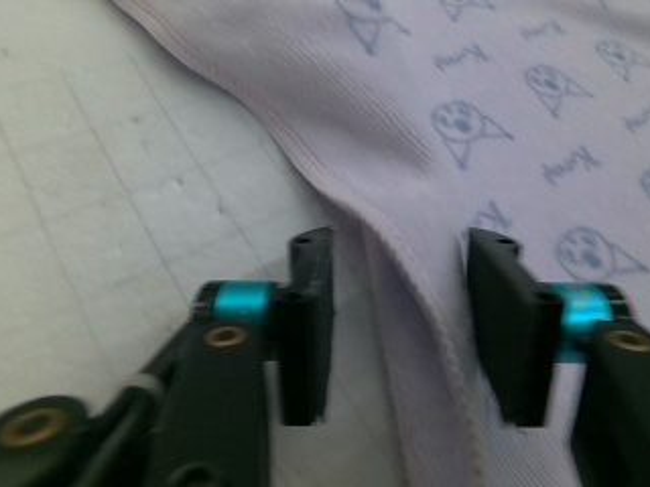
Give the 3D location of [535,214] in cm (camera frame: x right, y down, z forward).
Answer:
(6.4, -0.9, 12.9)

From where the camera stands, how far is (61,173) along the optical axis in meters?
0.117

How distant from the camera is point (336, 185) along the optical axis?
0.106 meters

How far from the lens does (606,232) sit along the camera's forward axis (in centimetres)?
13.4

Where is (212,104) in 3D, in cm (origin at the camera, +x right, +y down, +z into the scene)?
(-3.3, -4.1, 13.1)

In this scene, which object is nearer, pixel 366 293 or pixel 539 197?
pixel 366 293

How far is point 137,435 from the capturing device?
5.9cm

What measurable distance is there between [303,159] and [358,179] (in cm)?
1.5

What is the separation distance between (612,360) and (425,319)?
0.035 m

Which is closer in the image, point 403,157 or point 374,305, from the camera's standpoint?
point 374,305

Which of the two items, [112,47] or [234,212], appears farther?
[112,47]

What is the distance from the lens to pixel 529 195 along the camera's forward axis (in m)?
0.134

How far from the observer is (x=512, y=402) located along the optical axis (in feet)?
0.244

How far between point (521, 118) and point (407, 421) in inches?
4.94

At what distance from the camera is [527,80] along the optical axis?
0.562 feet

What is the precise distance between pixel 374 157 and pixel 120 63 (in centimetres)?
8.7

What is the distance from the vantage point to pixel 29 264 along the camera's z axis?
103mm

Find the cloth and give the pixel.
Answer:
[577, 112]
